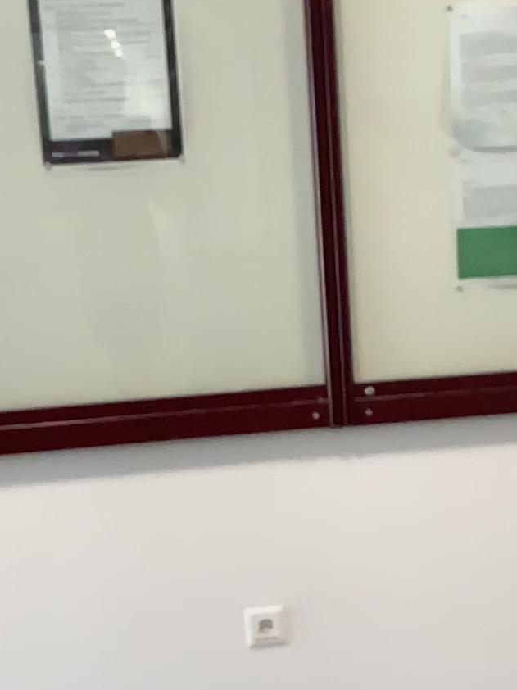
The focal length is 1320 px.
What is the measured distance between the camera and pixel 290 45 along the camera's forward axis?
2695 millimetres

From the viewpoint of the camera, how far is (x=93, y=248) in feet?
8.98

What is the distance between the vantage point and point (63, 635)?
9.46 feet

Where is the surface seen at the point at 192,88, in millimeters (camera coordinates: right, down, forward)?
(-135, -522, 2696)

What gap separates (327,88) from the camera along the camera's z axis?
8.89 feet

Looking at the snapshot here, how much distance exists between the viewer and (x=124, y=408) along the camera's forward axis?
279 centimetres

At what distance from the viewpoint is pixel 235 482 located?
2.86 m

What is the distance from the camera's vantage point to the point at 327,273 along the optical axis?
277 cm

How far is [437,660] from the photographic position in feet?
9.72

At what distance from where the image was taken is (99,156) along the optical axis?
2.70 m
